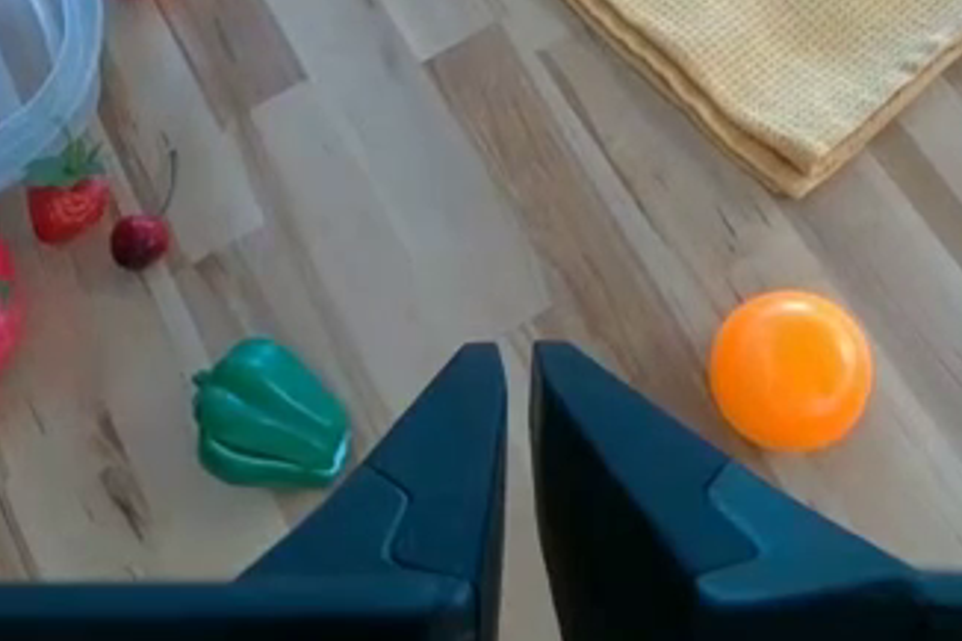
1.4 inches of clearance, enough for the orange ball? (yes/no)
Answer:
No
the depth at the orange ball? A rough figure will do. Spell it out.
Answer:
Thirteen inches
